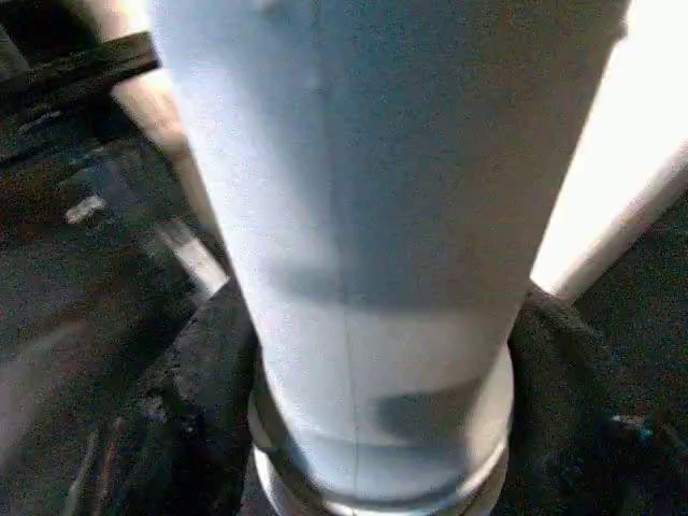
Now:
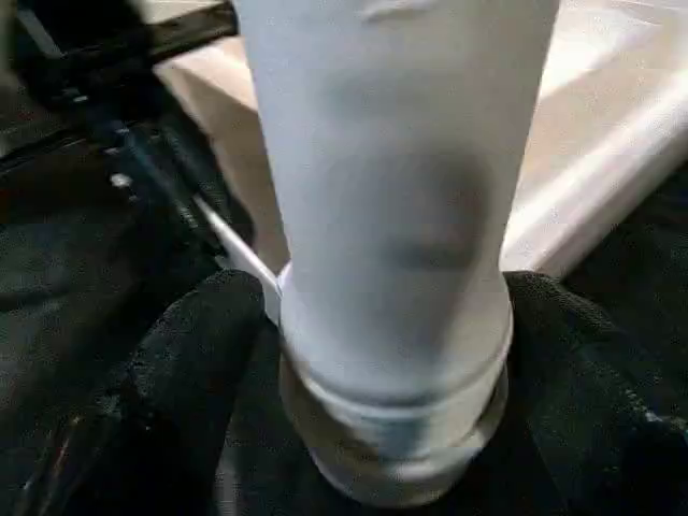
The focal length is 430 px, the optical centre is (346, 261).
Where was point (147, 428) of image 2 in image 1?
on the gripper
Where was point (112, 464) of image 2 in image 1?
on the gripper
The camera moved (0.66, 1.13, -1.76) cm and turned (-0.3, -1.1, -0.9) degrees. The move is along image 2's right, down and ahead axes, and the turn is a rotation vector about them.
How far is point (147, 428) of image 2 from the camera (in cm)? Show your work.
Match in image 1: it moves with the camera, so can't triangulate
Depth by eye ≈ 5.4 cm
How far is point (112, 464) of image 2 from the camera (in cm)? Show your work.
Match in image 1: it moves with the camera, so can't triangulate
Depth by eye ≈ 5.0 cm
